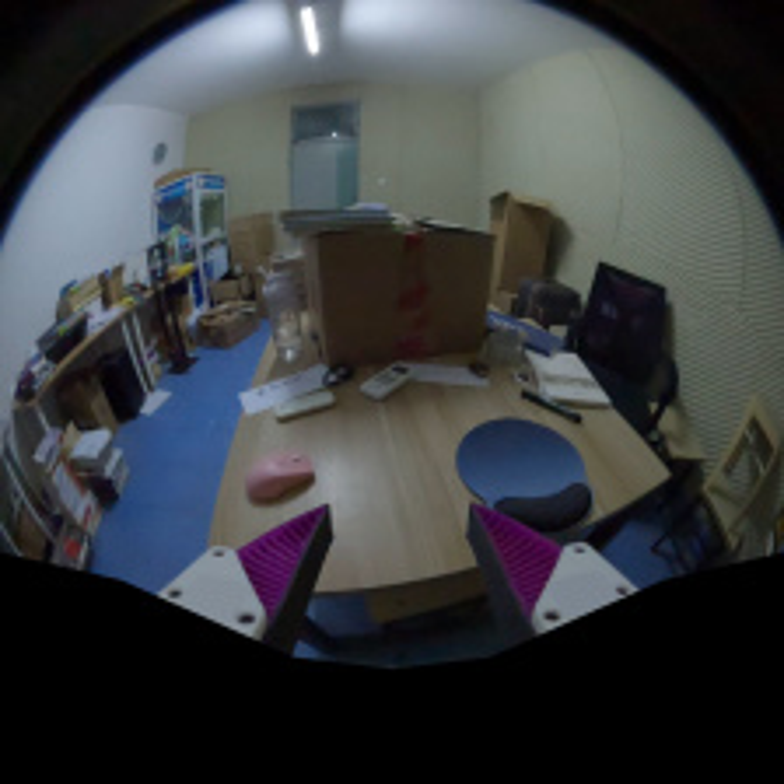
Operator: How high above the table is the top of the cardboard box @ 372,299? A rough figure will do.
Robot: 30 centimeters
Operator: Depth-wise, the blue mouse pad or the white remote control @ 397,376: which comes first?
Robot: the blue mouse pad
